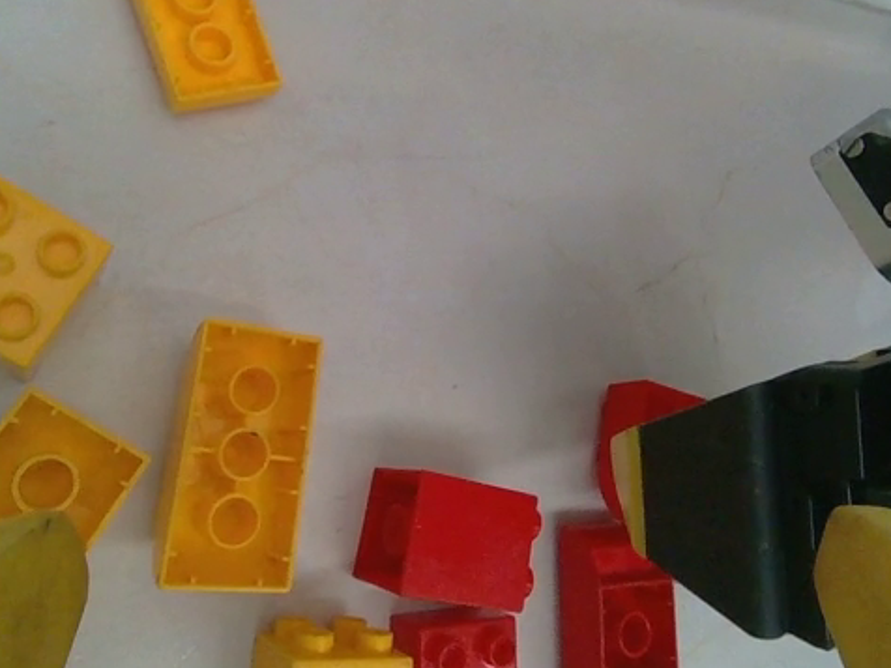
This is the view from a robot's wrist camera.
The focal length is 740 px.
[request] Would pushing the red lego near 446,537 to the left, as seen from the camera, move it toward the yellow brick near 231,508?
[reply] yes
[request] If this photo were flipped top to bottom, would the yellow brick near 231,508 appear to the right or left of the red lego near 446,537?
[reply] left
